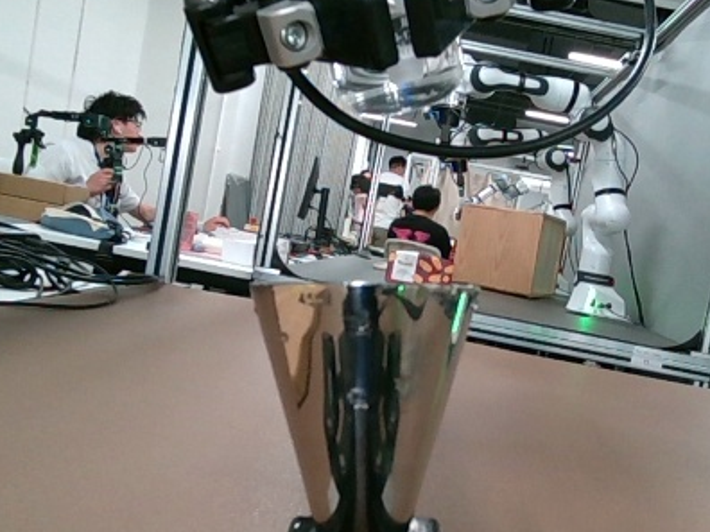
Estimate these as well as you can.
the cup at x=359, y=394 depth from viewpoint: 11.2 centimeters
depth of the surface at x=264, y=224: 187.2 centimeters
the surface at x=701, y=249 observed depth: 189.8 centimeters
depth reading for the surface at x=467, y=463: 51.2 centimeters
